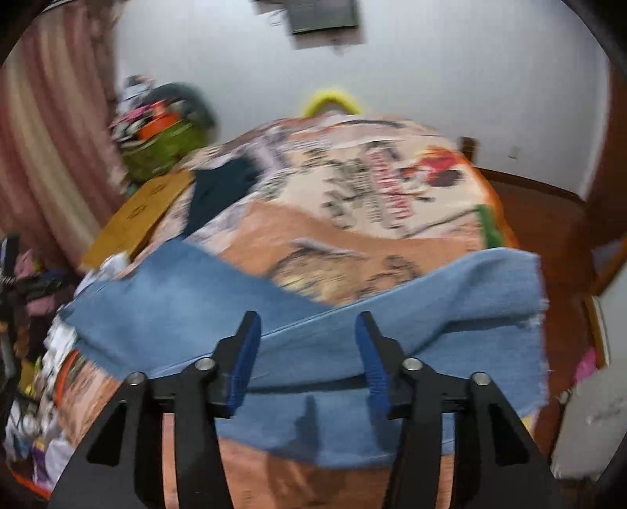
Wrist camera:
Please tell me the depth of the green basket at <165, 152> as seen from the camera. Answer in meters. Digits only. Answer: 1.31
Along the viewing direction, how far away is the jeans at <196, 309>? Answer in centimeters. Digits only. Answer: 27
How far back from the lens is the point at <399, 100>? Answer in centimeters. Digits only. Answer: 115
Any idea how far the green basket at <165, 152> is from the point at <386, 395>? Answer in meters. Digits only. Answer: 1.75
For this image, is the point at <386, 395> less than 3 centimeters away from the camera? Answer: no
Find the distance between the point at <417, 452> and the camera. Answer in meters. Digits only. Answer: 0.04
